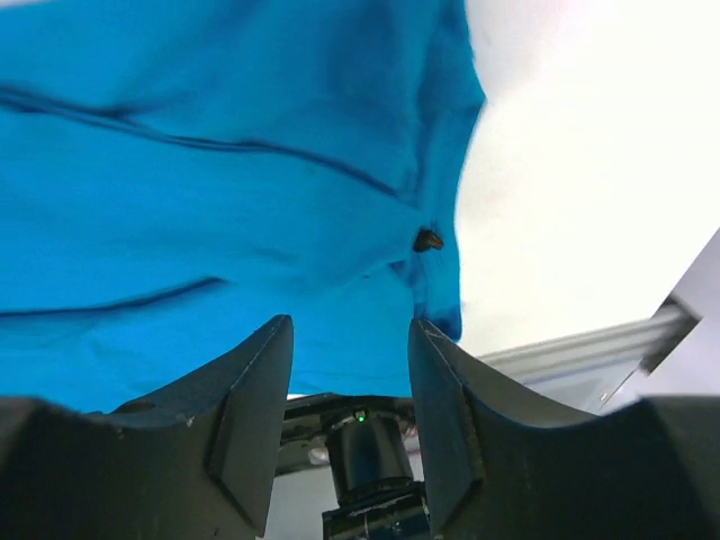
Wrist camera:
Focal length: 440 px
please estimate depth for point 253,212
No need to be exact. -> approx. 188 millimetres
Is point 41,241 nearer to the camera than point 406,48, or the other way round? -> point 406,48
So how far away from us is point 534,249 in this picture? No need to be exact. -> approx. 269 millimetres
Where along the depth axis is point 443,188, counting from the camera? No need to be exact. -> approx. 202 millimetres
How far back from the lens is point 170,313? No need to be exact. -> approx. 225 millimetres
Find out if point 356,447 is farther than 640 millimetres from the camera
Reply YES or NO. -> NO
How far is point 41,241 from point 534,249? No need to be exact. -> approx. 253 millimetres
